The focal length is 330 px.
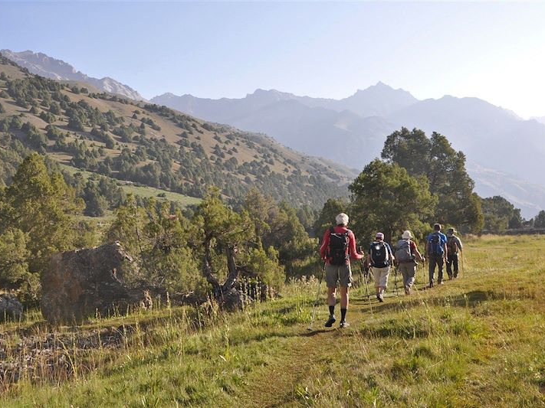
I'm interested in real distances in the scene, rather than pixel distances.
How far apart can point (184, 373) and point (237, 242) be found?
12.4 m

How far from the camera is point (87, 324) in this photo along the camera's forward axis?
55.9 ft

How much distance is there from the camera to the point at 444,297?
9.36 metres

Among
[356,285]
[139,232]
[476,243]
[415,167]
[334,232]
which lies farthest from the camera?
[415,167]

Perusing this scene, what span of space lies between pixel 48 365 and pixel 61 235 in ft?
79.0

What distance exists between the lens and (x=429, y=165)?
167 ft

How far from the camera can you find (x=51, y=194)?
29.5m

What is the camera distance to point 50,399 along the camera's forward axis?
19.2 feet

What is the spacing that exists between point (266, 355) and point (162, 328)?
4842mm

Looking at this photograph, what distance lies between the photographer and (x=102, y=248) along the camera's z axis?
65.4ft

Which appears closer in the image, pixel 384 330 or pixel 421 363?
pixel 421 363

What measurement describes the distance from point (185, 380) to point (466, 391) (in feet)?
14.1

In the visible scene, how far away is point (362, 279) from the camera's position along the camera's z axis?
17019 millimetres

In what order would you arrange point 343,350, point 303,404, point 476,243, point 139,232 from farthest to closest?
point 476,243
point 139,232
point 343,350
point 303,404

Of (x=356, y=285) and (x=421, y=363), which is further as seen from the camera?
(x=356, y=285)

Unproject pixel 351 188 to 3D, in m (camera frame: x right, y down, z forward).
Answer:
(6.68, -1.28, 27.30)

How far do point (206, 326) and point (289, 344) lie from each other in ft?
11.3

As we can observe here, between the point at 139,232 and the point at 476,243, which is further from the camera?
the point at 476,243

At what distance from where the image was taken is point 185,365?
6.32 meters

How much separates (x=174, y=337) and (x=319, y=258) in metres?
32.0

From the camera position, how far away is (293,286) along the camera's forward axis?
16875 mm

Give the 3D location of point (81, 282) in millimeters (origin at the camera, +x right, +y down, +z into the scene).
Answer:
(-10671, 4435, 18739)

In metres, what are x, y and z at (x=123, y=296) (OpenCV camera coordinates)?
(-8.50, 5.30, 18.99)
